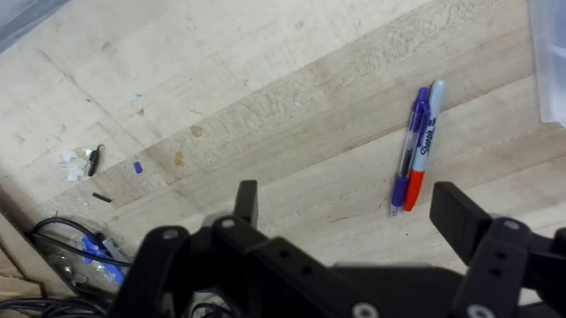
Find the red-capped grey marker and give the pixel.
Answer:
[426,137]

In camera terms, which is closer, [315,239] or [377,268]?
[377,268]

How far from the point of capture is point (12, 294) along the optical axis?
1.357ft

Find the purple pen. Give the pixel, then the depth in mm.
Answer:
(409,150), 306 mm

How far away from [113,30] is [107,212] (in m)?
0.211

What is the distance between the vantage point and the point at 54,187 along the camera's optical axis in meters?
0.370

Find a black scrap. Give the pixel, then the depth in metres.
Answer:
(93,161), 0.344 metres

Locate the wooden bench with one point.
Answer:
[309, 96]

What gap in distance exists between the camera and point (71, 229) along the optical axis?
0.398 metres

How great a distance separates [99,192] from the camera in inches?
14.48

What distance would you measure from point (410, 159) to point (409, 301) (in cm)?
24.5

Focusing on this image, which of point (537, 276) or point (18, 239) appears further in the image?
point (18, 239)

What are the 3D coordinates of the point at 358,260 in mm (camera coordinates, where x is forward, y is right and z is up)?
(388, 88, -120)

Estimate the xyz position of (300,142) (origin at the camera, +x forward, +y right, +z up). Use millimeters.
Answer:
(317, 15, 18)

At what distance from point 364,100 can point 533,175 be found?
7.24 inches

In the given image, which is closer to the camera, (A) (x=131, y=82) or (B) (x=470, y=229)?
(B) (x=470, y=229)

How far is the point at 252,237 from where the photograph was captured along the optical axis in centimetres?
10.7

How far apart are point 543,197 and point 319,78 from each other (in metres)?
0.256

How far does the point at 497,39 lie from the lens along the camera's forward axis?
0.846 feet

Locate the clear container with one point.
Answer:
(546, 92)

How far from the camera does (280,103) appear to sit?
298 millimetres

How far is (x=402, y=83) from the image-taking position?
0.922 feet
